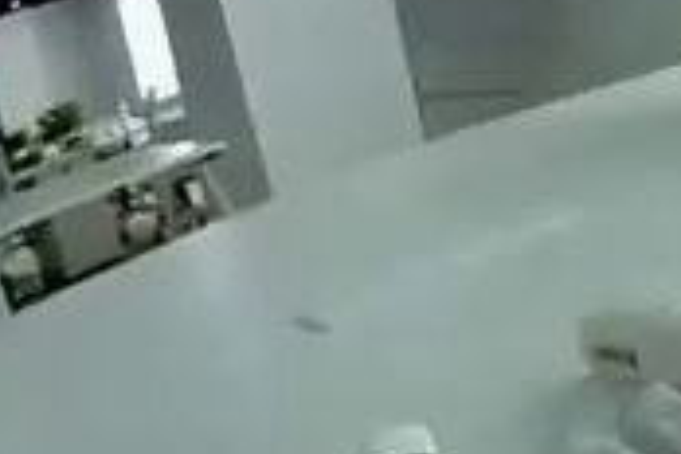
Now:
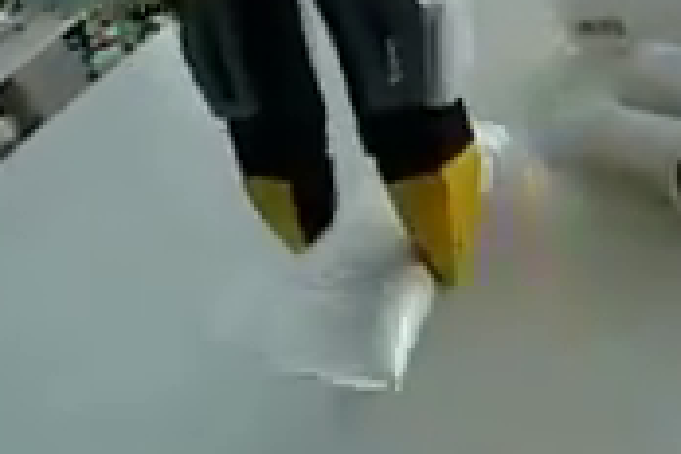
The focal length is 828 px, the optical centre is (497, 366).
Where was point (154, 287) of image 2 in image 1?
out of view
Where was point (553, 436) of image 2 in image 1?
out of view
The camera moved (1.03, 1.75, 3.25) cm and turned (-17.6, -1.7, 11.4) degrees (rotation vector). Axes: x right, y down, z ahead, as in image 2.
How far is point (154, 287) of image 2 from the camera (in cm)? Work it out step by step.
Match in image 1: out of view, so can't triangulate
Depth by eye ≈ 43.7 cm
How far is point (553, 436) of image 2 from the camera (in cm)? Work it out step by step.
Match in image 1: out of view, so can't triangulate
Depth by eye ≈ 24.8 cm
